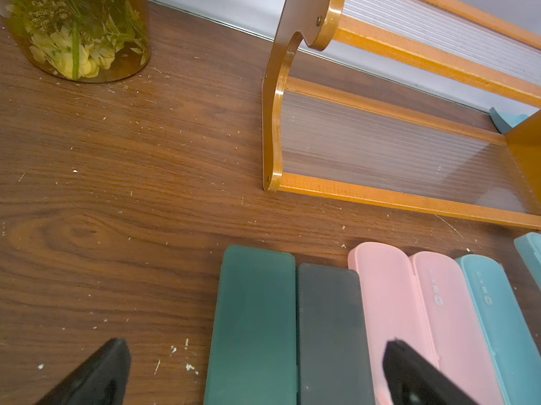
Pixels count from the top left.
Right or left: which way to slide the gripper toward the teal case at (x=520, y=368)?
right

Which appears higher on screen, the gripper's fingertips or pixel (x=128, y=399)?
the gripper's fingertips

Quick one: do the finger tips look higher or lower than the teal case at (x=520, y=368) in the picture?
higher

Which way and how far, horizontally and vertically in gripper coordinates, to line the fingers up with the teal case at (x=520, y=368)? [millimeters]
right: 283 millimeters, down: 180 millimeters

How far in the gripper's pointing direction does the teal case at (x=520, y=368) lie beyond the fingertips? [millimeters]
100 millimeters

